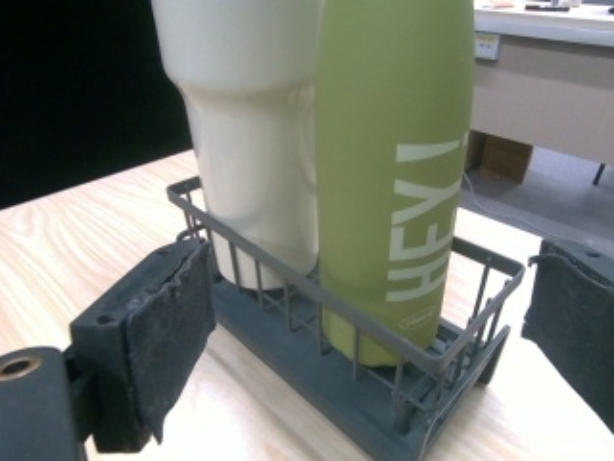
Q1. For the log: distance between the basket @ (x=357, y=325) and the spot at (x=605, y=194)? (Unit: mm) A rough figure will do.
A1. Straight line: 2119 millimeters.

Q2. Verify: the spot at (x=0, y=248) has smaller depth from the camera than the tumbler @ (x=252, y=123). True or false?
A2. false

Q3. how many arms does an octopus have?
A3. an octopus has eight arms.

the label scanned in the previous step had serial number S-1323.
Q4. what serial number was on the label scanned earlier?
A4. S-1323

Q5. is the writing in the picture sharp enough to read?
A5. yes, it's readable

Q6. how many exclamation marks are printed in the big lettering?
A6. there is one exclamation mark.

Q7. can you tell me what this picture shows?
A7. a robot gripper is near a dark wire rack on a wooden table, with a green bottle and a cream-coloured cup standing in it.

Q8. Now find how far the tumbler @ (x=252, y=123) is from the green bottle @ (x=396, y=145). (Unit: mm) A rough figure will do.
A8. My estimate is 92 millimeters.

